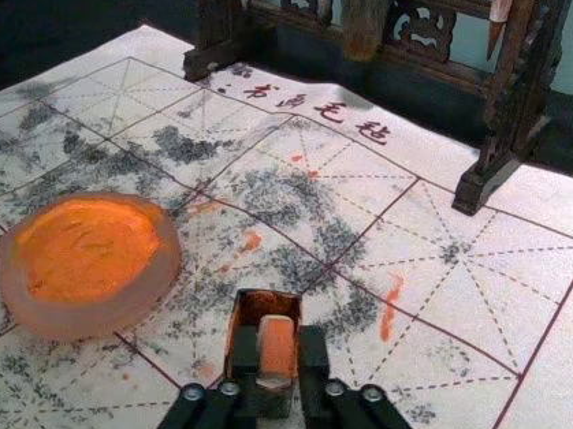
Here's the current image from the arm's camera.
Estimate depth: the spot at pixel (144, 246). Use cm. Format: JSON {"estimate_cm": 28.1}
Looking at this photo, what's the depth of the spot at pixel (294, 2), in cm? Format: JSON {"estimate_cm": 40.4}
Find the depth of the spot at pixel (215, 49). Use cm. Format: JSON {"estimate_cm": 44.4}
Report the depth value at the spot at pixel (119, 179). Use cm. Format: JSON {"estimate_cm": 34.8}
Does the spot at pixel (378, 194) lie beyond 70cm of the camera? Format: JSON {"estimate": false}
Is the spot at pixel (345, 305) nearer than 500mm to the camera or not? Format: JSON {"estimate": true}
